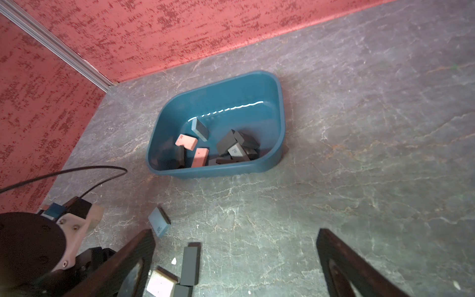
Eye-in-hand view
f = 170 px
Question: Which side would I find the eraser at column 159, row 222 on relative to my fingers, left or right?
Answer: left

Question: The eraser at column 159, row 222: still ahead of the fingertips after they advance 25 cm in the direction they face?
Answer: nope

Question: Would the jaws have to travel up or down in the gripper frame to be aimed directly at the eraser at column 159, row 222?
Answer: down

